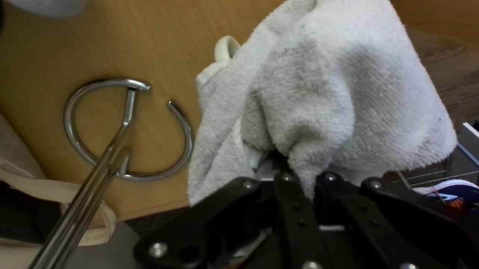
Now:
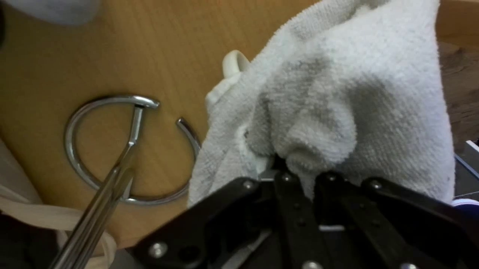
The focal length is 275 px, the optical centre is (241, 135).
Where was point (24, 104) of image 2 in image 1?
[25, 86]
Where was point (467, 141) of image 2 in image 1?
[463, 123]
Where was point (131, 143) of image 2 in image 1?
[125, 123]
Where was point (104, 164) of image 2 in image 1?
[102, 143]
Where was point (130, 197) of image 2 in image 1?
[126, 173]
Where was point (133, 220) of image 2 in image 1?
[130, 194]
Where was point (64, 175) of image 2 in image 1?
[65, 153]
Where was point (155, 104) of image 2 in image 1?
[146, 86]
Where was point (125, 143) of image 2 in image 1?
[120, 123]
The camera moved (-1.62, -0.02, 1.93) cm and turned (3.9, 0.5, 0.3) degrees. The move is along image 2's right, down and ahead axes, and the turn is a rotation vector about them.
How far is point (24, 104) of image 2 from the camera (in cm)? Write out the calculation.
In image 1: (25, 86)
Lens distortion: small
Corrected for the turn = (25, 86) rotated by (-3.9, -0.5, -0.3) degrees = (23, 106)
Disparity in y = 106 - 104 = 2 px, too small to triangulate
Estimated depth ≈ 24.4 cm
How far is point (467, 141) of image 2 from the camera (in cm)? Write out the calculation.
In image 1: (463, 123)
Lens distortion: small
Corrected for the turn = (463, 123) rotated by (-3.9, -0.5, -0.3) degrees = (459, 141)
Disparity in x = 459 - 467 = -8 px, too small to triangulate
Estimated depth ≈ 120.1 cm
